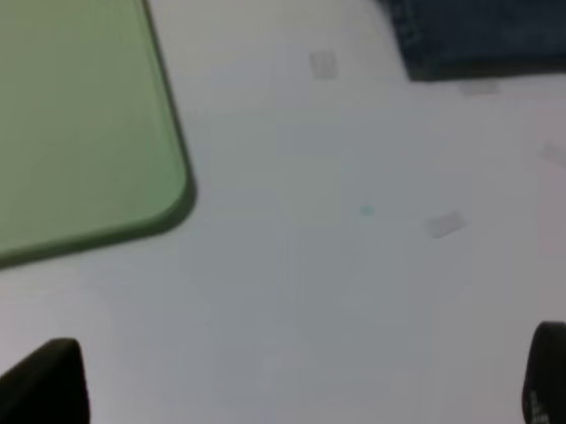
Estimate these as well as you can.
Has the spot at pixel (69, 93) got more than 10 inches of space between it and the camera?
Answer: yes
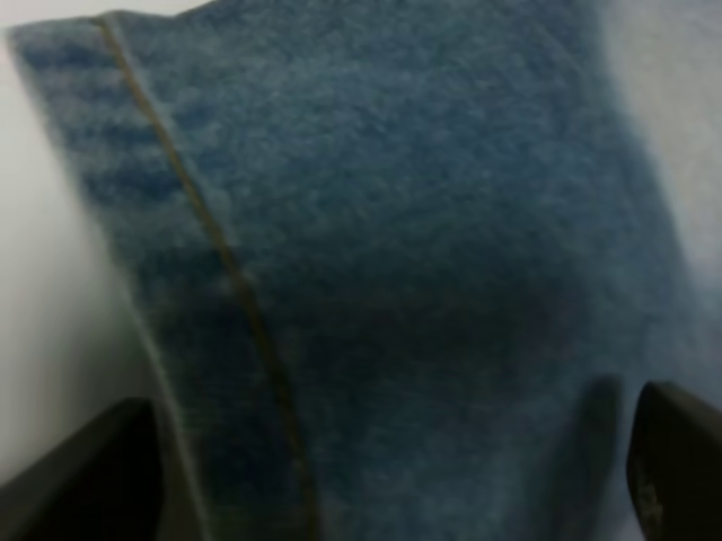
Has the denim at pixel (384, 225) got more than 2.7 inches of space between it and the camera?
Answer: yes
